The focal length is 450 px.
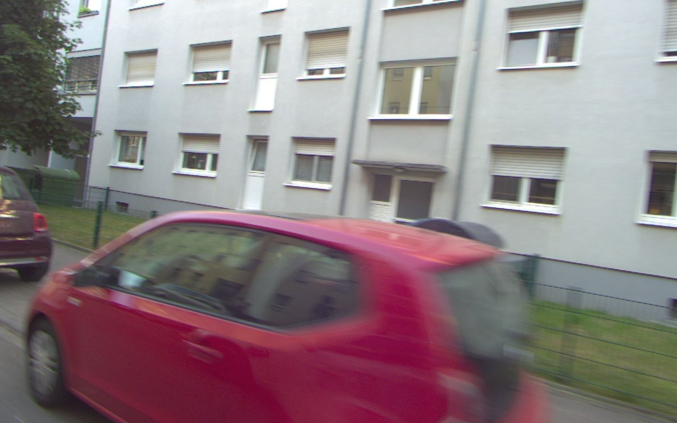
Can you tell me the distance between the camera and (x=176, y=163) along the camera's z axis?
590 inches

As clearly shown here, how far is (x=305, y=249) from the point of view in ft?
6.89

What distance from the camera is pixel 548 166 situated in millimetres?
9162

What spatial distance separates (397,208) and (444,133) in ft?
6.66

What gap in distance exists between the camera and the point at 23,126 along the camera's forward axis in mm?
11422

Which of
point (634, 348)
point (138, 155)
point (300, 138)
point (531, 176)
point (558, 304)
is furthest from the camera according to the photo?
point (138, 155)

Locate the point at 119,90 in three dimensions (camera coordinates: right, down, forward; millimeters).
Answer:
(-8090, -4309, 16687)

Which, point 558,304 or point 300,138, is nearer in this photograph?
point 558,304

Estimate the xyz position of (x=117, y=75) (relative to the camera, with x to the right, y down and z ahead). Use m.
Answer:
(-8.23, -4.89, 16.83)

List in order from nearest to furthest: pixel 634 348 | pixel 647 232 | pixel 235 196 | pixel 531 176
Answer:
pixel 634 348 < pixel 647 232 < pixel 531 176 < pixel 235 196

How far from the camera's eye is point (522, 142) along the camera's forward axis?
9251mm

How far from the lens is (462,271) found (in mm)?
1992

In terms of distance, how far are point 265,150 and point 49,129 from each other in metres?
5.82

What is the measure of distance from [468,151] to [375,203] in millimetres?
2593

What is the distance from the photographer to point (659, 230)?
315 inches

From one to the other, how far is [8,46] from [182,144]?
16.8 ft

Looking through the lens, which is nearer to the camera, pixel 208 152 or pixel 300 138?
pixel 300 138

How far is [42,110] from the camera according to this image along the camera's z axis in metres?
11.7

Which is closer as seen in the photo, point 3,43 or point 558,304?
point 558,304

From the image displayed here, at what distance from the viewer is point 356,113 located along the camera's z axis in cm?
1135

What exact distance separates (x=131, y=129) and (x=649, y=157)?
15.4m

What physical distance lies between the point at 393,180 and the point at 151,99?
31.5ft

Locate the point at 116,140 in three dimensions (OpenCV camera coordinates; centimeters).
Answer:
(-827, -255, 1684)
